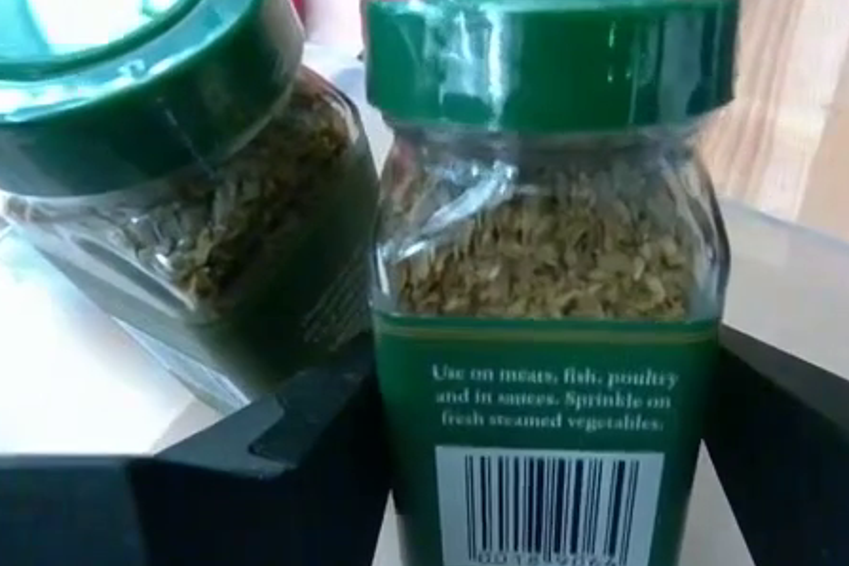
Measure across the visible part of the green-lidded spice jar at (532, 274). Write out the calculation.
True span ≈ 4.1 cm
Edges: (373, 274), (726, 274)
Apparent span = 726 - 373 = 353 px
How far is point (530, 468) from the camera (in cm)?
7.6
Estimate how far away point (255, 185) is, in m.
0.085
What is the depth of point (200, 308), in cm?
8.8
